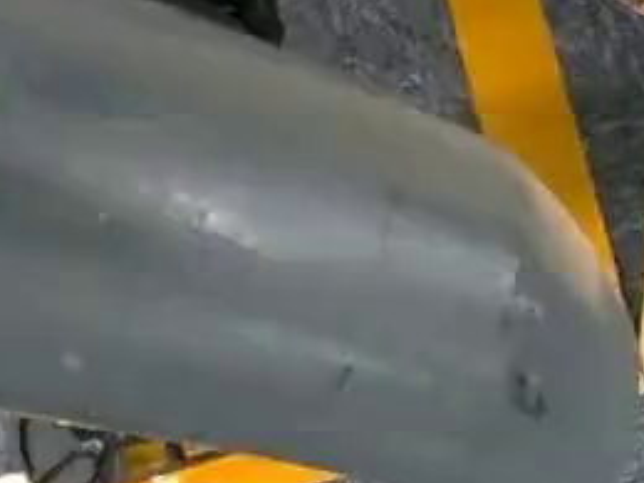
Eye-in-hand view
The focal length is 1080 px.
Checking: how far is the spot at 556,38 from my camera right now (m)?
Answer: 0.779 meters
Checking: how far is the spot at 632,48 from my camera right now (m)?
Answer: 0.764 meters
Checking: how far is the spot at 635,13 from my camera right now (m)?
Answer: 0.774 meters
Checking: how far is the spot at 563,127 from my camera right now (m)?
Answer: 0.751 meters
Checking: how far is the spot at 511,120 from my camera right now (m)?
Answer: 0.762 meters
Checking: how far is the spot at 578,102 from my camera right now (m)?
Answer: 0.756 meters
